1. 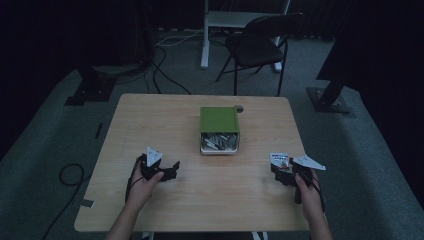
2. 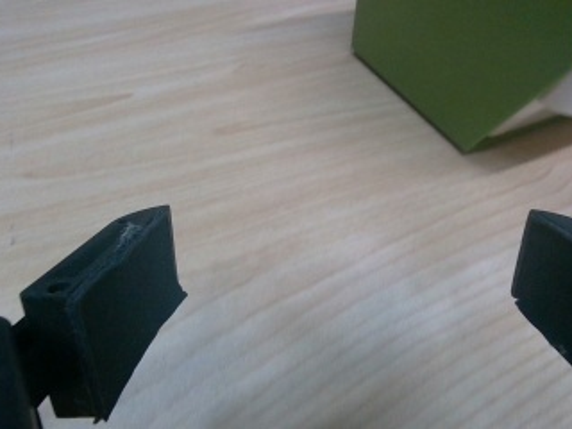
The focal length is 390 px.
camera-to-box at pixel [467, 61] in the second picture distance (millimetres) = 174
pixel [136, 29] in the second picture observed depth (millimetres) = 285
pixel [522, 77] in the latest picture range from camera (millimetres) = 151
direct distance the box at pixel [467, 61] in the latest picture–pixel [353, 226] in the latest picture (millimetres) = 94
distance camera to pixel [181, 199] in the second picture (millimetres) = 177
